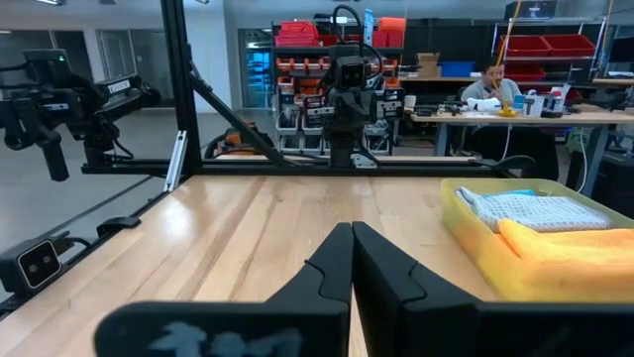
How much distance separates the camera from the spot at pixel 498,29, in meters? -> Roughly 3.611 m.
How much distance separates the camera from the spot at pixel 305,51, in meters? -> Roughly 2.647 m.
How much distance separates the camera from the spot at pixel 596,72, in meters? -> Roughly 3.612 m.
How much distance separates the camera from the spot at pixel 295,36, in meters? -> Roughly 2.787 m.
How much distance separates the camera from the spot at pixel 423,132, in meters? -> Roughly 3.318 m.
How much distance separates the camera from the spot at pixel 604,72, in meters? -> Roughly 3.573 m.
